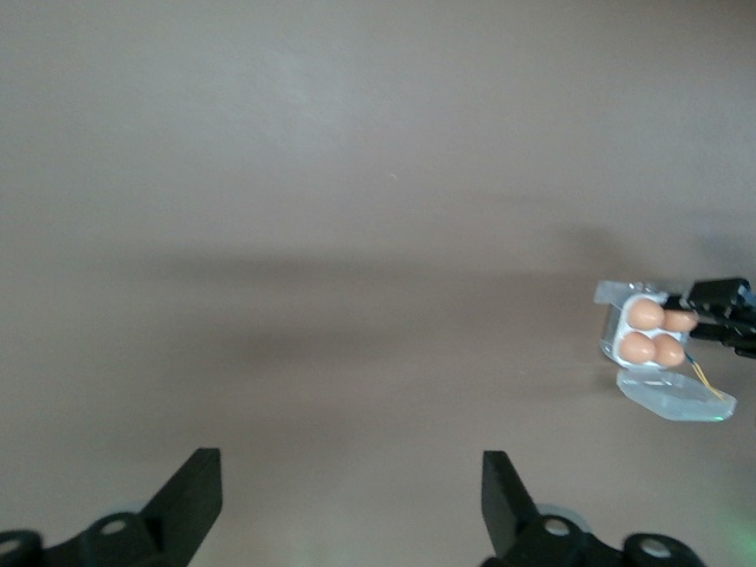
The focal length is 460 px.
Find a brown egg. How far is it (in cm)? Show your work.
Position in the image: (636, 347)
Endpoints: (637, 332), (637, 363)
Apparent span = 363 - 332 = 31 px
Physical span: about 4.0 cm
Depth = focal length * physical span / apparent span = 460 * 4.0 / 31 = 59.4 cm
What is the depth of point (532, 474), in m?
0.657
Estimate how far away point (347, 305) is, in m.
0.537
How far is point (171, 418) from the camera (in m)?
0.530
